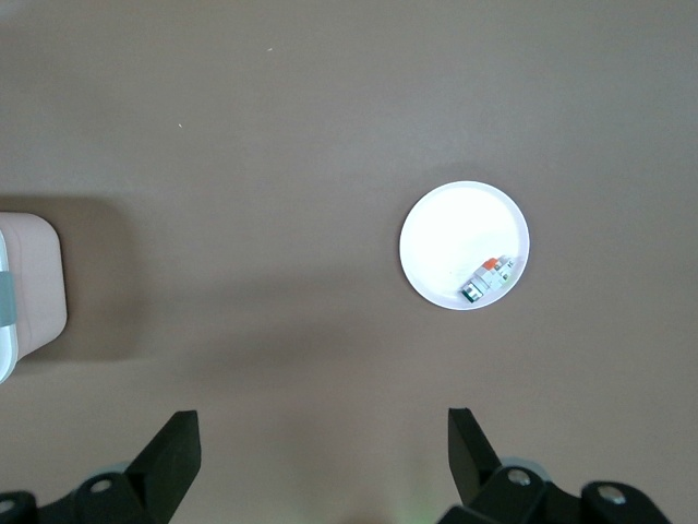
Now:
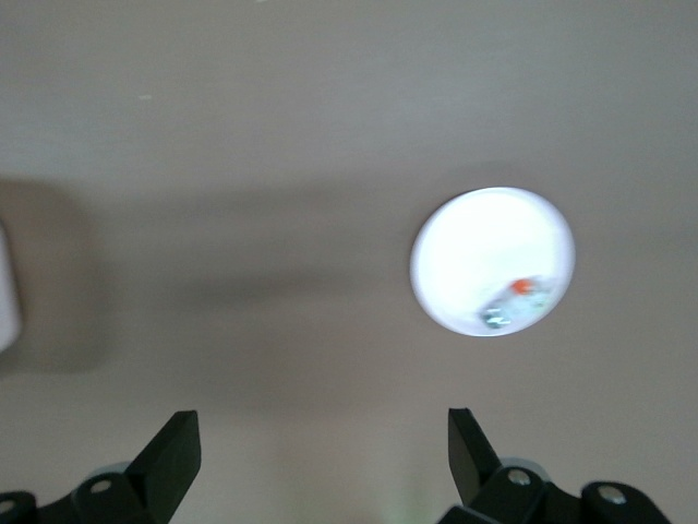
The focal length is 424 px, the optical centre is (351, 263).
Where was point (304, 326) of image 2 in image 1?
[310, 310]
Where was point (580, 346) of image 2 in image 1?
[548, 317]
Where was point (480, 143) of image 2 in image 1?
[445, 148]
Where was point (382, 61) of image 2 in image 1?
[364, 89]
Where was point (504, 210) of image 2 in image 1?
[470, 200]
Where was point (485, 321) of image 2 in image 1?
[464, 297]
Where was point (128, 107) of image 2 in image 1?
[165, 133]
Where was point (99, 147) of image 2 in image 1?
[141, 166]
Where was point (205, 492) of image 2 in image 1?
[223, 476]
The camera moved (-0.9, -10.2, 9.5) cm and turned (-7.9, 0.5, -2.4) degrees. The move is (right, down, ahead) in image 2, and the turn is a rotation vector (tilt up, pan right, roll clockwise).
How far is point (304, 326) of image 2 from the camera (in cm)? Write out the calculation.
In image 1: (310, 310)
Lens distortion: small
With the camera's turn undone = (310, 310) rotated by (7.9, -0.5, 2.4) degrees = (306, 250)
Shift in y = 250 - 326 = -76 px
Pixels from centre = 250 - 263 = -13 px
Depth = (focal length * move down - pixels from centre * move ahead) / shift = (424 * (-10.2) - (-13) * 9.5) / (-76) = (-4324.8 - (-123.5)) / (-76) = -4201.3 / (-76) = 55.3 cm
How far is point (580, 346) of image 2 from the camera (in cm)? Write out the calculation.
In image 1: (548, 317)
Lens distortion: small
With the camera's turn undone = (548, 317) rotated by (7.9, -0.5, 2.4) degrees = (541, 266)
Shift in y = 266 - 346 = -80 px
Pixels from centre = 266 - 263 = 3 px
Depth = (focal length * move down - pixels from centre * move ahead) / shift = (424 * (-10.2) - 3 * 9.5) / (-80) = (-4324.8 - 28.5) / (-80) = -4353.3 / (-80) = 54.4 cm
